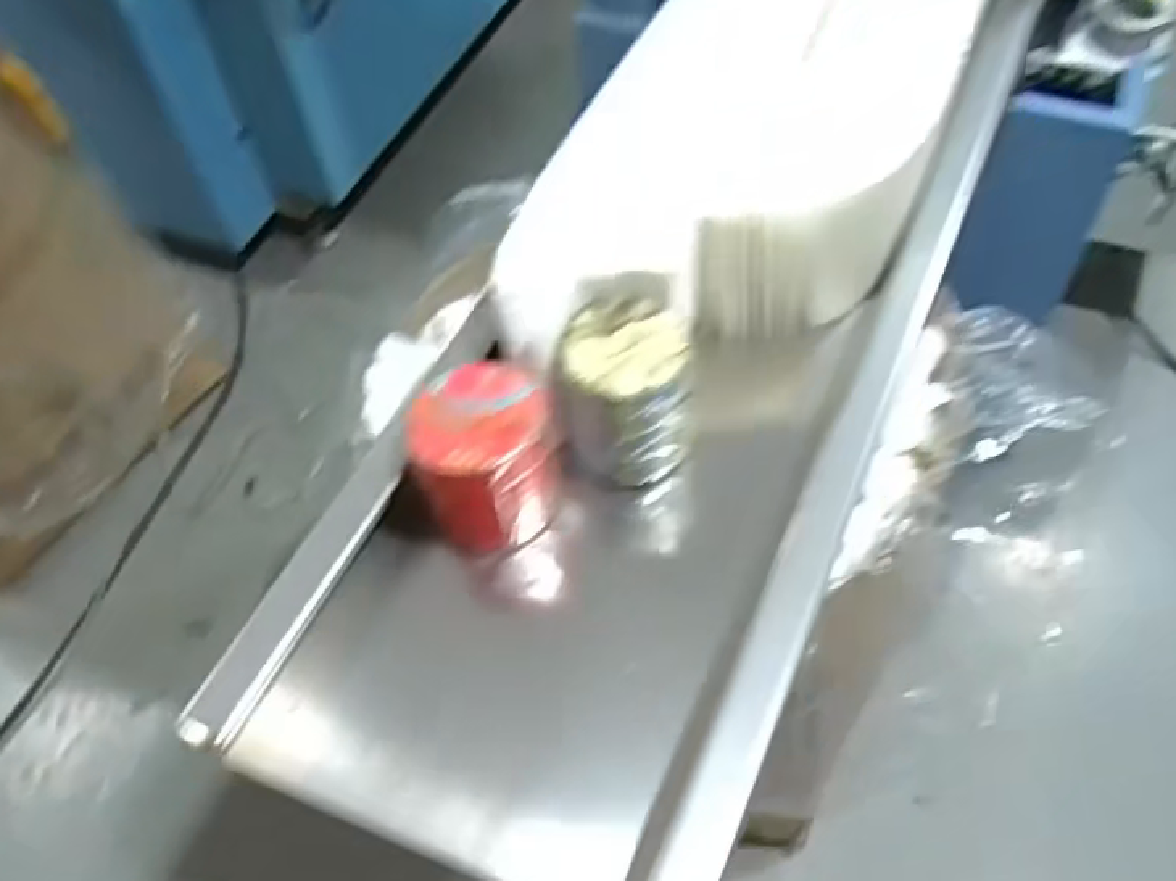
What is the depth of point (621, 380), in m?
0.589
